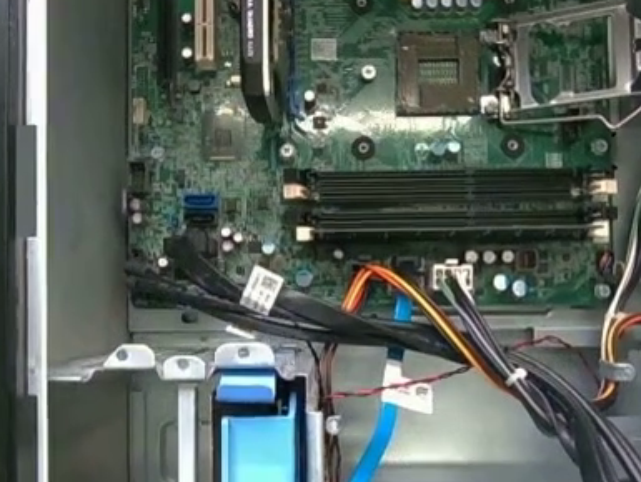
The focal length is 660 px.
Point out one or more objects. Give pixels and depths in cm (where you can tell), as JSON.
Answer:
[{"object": "disk", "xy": [260, 454], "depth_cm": 18.8}, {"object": "motherboard", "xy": [408, 104], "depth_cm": 34.1}, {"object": "blue cable", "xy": [367, 461]}]

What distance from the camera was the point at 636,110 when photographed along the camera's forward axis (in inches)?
12.48

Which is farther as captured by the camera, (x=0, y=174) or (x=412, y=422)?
(x=412, y=422)

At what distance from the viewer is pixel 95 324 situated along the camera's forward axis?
0.275 m

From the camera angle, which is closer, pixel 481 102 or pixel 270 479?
pixel 270 479

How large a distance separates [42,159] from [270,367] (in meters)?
0.088

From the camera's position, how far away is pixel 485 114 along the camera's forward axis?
0.341 m

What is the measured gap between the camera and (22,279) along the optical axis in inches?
7.23

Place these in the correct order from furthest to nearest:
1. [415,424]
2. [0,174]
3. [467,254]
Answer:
1. [415,424]
2. [467,254]
3. [0,174]

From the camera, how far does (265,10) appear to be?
10.96 inches

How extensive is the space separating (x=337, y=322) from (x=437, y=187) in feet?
0.324

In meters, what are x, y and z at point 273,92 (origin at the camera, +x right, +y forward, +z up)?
(-0.021, 0.296, 0.065)

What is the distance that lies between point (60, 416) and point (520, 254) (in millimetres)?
222

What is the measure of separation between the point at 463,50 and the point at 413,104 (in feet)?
0.122

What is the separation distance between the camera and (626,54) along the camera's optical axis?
317 millimetres

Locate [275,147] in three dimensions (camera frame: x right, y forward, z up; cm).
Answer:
(-2.3, 34.1, 4.7)

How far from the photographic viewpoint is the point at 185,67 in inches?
13.55

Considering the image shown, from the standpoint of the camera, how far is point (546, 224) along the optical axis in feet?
1.065
